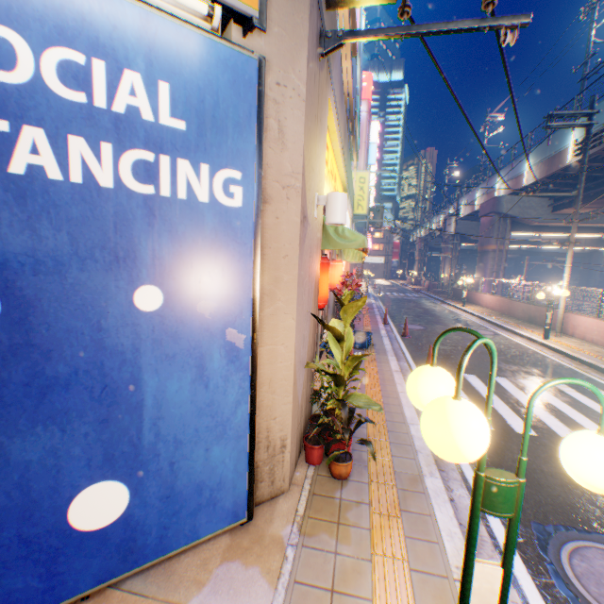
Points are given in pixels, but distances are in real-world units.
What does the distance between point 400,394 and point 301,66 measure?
6.01 m

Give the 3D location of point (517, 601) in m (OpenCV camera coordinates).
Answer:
(1.94, 2.69, 2.71)

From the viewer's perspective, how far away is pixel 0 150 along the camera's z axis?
1.78 meters

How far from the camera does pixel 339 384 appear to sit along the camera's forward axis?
408 cm

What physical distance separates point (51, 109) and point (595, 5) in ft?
95.3

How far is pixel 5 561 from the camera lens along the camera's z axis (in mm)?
2041

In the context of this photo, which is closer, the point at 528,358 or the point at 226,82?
the point at 226,82

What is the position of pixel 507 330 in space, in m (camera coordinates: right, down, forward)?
(10.33, 1.45, 15.20)

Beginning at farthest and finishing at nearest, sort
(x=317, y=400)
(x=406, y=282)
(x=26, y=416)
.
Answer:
(x=406, y=282) → (x=317, y=400) → (x=26, y=416)

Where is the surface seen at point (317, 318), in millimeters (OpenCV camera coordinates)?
(197, 209, 3814)

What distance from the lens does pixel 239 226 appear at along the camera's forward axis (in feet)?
8.69

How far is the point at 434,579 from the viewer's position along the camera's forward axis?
268cm

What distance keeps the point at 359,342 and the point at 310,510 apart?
7.08 m

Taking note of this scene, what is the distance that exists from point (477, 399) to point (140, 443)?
712cm

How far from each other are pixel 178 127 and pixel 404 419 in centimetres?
548

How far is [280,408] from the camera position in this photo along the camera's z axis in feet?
11.2

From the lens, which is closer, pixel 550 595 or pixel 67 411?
pixel 67 411

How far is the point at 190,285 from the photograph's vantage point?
8.14 ft

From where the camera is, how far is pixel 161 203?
2.29 meters

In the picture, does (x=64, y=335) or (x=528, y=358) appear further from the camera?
(x=528, y=358)

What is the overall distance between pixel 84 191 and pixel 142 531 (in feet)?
8.89

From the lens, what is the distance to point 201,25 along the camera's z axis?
92.4 inches

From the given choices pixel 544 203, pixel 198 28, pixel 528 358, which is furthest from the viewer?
pixel 544 203
